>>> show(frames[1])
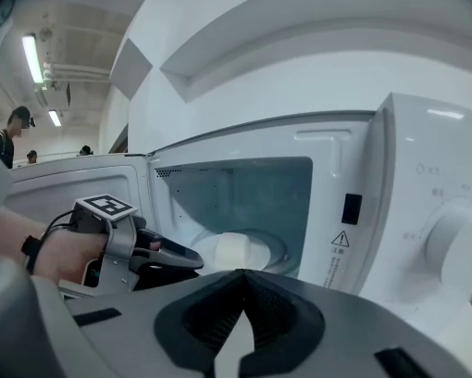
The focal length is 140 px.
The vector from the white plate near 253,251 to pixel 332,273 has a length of 6 inches.
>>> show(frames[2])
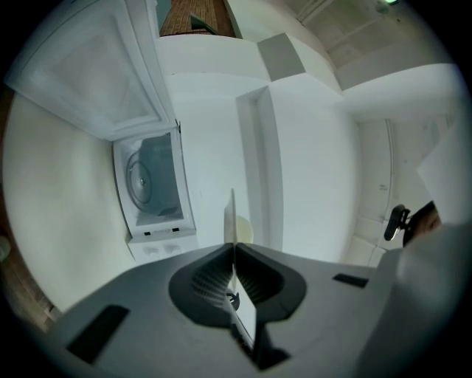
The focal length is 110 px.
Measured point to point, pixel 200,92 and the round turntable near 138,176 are 21 inches apart.
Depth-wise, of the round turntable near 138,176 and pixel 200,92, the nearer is the round turntable near 138,176.
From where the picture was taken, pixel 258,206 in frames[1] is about 16 inches away.
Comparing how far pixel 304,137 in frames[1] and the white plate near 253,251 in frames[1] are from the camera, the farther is the white plate near 253,251 in frames[1].
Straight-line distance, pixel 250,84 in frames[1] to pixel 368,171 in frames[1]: 19 inches.
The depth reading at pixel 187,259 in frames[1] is 7 inches.
